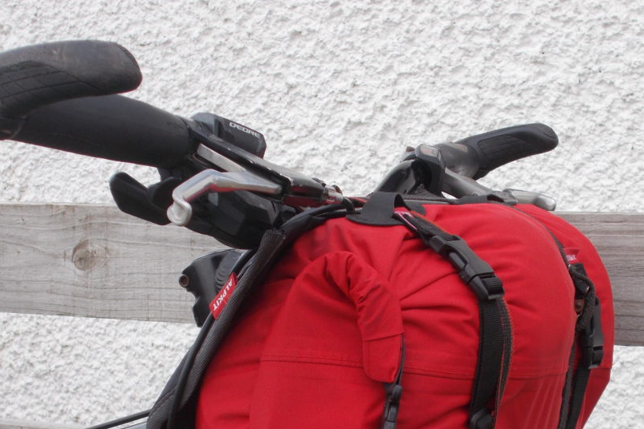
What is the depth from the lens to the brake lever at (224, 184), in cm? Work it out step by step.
Edge pixels: (170, 222), (276, 183)
Actual size across the view ≈ 6.0 cm
Size in the image = √((276 - 170)² + (222 - 183)²) = 113 px
Focal length ≈ 1610 px
Depth = focal length × actual size / size in the image = 1610 × 6.0 / 113 = 85.5 cm
